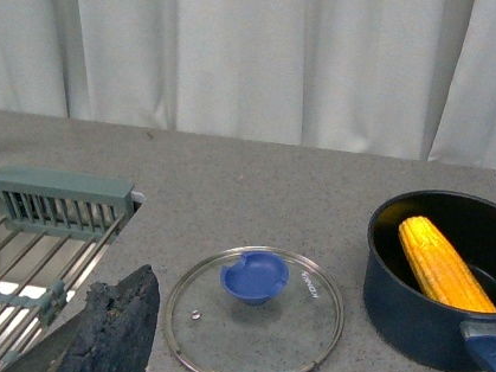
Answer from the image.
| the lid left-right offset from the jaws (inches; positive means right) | -2.5 |
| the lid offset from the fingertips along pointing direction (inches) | 9.9 |
